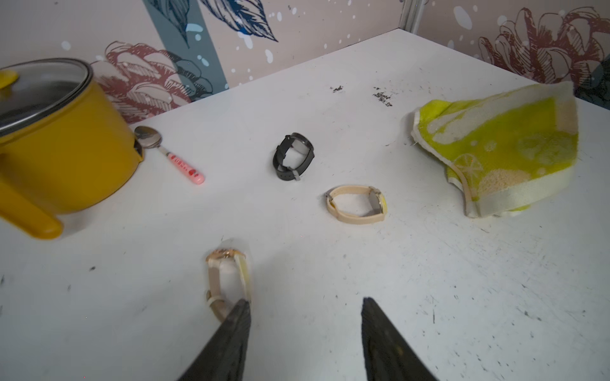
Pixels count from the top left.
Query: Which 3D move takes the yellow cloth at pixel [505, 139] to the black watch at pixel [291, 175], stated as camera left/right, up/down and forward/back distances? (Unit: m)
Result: Left 0.230 metres; down 0.032 metres; forward 0.070 metres.
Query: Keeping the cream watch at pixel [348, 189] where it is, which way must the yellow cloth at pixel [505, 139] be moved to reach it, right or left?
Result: Left.
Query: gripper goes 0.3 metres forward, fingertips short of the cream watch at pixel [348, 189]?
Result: No.
